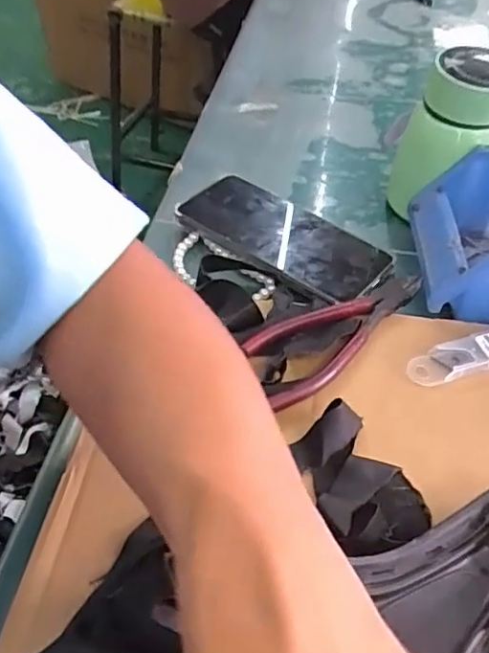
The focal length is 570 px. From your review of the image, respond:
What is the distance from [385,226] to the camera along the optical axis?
49.2 cm

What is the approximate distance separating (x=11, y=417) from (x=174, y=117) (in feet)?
4.429

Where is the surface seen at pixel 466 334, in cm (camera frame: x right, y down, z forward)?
(14.5, 0.6, 37.1)

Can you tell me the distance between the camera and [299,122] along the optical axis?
634 millimetres

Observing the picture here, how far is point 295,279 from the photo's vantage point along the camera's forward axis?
0.418 meters

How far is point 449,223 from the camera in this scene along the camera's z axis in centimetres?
41.0

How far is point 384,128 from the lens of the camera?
61.9 cm

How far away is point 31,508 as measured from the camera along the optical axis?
0.321 metres

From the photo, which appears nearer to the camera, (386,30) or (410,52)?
(410,52)

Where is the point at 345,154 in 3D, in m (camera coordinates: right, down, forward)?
(0.099, -0.165, 0.575)

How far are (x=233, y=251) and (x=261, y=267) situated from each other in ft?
0.109

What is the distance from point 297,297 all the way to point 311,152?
0.221 m

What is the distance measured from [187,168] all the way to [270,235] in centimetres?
14.3

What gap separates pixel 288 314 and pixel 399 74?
484mm

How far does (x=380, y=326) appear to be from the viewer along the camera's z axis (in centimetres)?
38.0

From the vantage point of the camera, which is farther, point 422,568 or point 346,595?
point 422,568

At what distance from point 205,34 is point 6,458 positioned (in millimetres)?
1164

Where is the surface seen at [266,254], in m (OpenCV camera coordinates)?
(0.016, -0.052, 0.429)

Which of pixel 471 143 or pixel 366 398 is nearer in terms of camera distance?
pixel 366 398

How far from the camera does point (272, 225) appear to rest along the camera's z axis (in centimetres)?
45.2

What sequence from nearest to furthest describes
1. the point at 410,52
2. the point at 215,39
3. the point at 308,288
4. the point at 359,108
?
the point at 308,288 → the point at 359,108 → the point at 410,52 → the point at 215,39

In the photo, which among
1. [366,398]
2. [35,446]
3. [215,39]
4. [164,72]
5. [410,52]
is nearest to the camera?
[366,398]

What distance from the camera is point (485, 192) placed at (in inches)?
17.72
